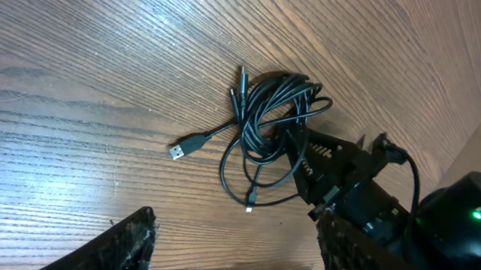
end effector tip to the USB plug at <179, 151> distance:
18 centimetres
